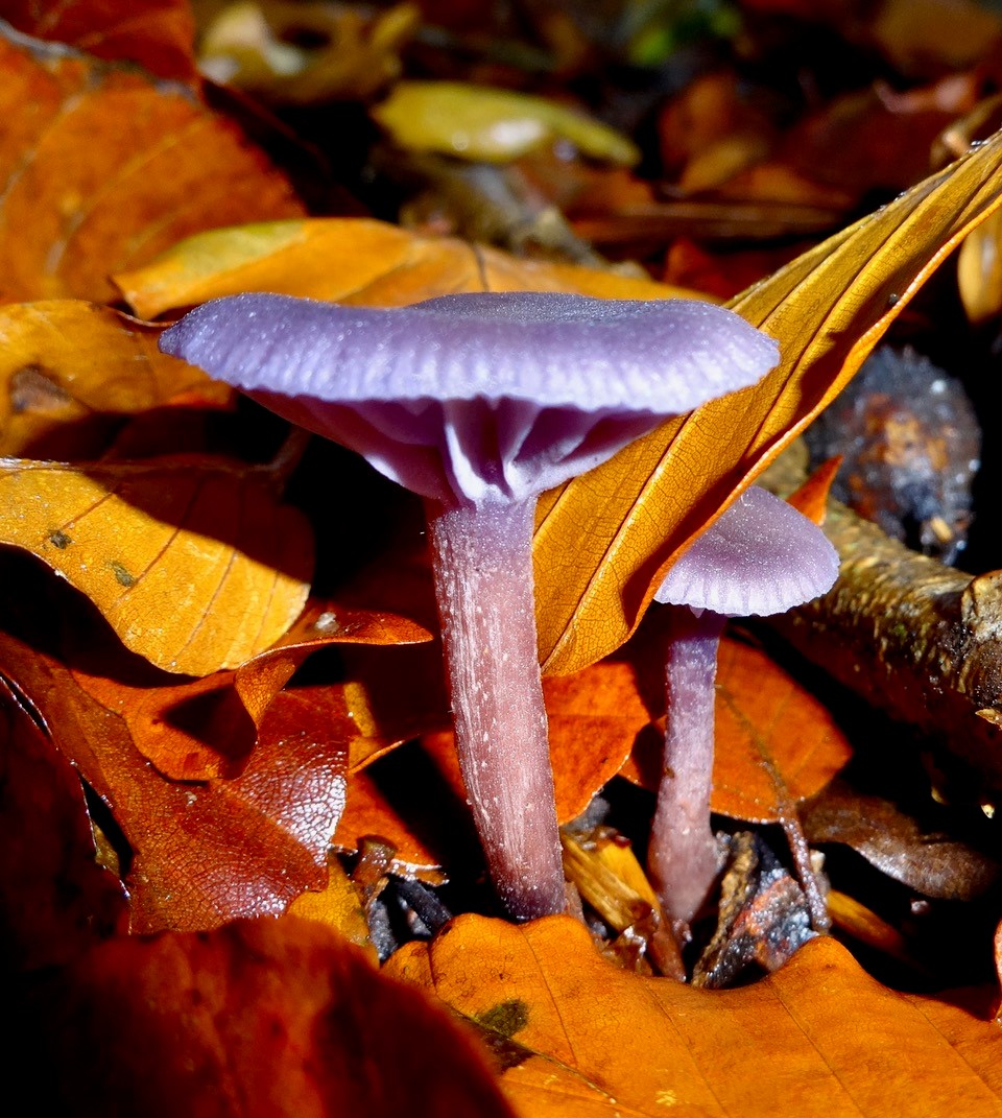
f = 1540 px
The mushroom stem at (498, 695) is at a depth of eleven centimetres.
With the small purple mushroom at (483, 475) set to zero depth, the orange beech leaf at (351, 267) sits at four centimetres.
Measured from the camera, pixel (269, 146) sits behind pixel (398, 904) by five centimetres.
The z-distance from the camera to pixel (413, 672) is thirteen centimetres.
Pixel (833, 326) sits eleven centimetres from the camera.
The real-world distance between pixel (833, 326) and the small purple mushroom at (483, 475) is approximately three centimetres.
